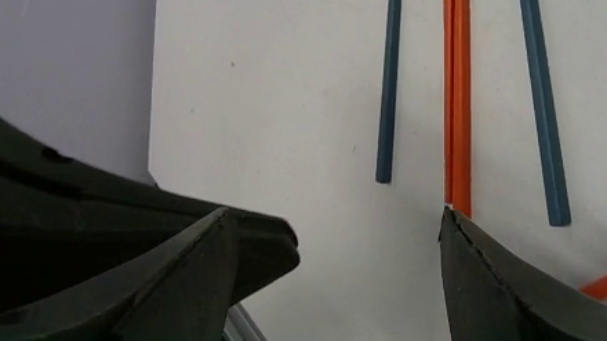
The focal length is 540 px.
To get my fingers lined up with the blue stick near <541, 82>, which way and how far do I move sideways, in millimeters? right by 80 millimeters
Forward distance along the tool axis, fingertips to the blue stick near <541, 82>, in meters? 0.085 meters
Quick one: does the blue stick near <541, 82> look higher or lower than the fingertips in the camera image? higher
